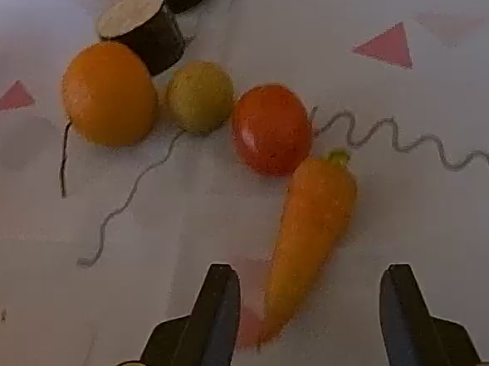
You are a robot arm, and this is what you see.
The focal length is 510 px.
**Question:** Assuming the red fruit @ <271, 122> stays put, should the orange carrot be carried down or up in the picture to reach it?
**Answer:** up

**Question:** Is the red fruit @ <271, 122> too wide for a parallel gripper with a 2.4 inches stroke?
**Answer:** no

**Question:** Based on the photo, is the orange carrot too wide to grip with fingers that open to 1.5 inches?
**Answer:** no

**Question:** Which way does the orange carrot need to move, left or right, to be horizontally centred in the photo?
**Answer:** left

